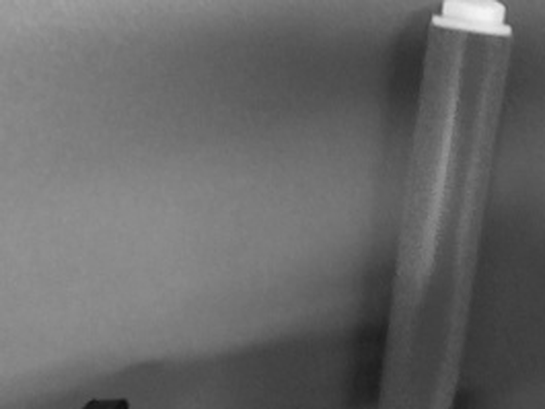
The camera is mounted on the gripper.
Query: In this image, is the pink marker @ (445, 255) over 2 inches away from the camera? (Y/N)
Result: Y
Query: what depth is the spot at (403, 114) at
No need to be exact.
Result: 6 inches
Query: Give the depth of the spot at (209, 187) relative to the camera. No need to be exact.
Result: 6 inches
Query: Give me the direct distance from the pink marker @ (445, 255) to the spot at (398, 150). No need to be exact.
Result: 1 inch
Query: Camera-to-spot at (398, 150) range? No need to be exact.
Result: 6 inches
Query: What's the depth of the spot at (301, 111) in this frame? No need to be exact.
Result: 6 inches
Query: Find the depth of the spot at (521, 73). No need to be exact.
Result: 6 inches
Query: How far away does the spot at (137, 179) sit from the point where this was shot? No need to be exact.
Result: 6 inches
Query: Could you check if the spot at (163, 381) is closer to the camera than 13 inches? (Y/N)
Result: Y
